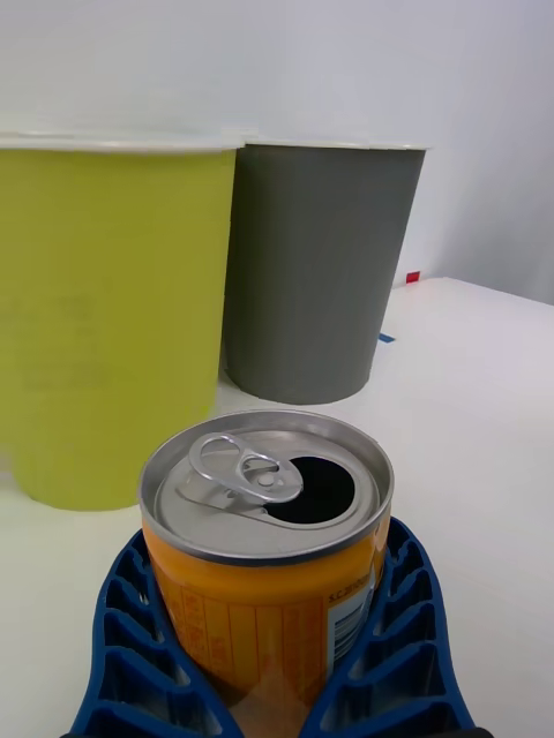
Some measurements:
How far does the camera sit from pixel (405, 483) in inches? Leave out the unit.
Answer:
13.6
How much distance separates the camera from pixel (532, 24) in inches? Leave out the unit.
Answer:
26.9
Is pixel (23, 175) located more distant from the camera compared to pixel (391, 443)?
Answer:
No.
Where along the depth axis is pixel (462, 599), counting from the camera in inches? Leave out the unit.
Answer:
10.3
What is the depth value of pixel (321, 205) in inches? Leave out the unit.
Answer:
13.4
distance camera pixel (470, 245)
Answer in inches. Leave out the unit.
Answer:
33.4
